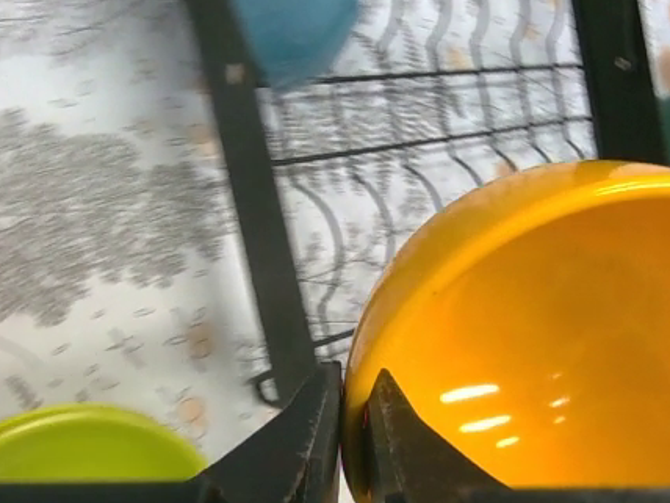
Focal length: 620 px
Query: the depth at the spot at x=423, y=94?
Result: 38.1cm
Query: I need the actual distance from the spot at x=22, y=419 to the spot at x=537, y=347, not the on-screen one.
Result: 16.1cm
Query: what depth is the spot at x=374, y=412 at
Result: 10.8cm
